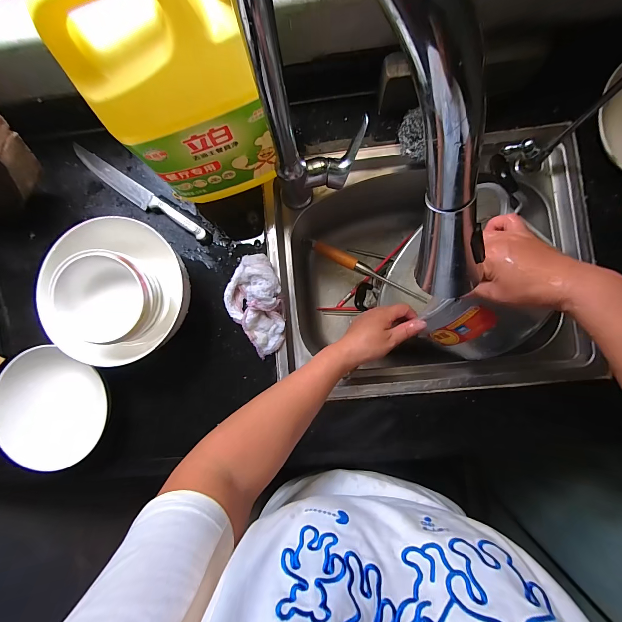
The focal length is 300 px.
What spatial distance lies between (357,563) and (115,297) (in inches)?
17.13

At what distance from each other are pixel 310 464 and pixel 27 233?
0.64 m

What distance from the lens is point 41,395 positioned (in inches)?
17.89

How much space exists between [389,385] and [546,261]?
0.26 m

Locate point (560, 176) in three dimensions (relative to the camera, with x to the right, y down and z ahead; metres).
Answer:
(0.391, -0.211, 0.472)

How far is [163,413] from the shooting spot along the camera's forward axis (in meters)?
0.49

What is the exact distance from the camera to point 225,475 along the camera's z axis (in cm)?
28.6

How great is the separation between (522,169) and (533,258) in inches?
11.38

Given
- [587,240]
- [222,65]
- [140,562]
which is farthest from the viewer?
[587,240]

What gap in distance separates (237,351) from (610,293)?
0.44 m

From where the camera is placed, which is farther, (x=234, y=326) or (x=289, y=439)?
(x=234, y=326)

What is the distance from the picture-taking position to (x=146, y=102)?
0.30m

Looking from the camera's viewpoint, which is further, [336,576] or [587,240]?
[587,240]

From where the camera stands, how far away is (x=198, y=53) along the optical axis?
274mm

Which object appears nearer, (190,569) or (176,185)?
(190,569)

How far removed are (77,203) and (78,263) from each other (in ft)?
0.68

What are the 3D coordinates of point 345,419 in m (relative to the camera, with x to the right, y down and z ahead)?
(0.069, 0.221, 0.610)

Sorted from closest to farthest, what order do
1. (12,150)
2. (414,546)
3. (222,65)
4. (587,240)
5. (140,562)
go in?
(140,562), (414,546), (222,65), (12,150), (587,240)

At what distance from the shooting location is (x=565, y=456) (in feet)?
2.00

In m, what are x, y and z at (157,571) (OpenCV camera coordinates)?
(-0.099, 0.168, 0.194)

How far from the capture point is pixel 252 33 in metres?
0.22

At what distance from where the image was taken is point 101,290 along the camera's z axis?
41.5cm

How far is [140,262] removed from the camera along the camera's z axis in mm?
410
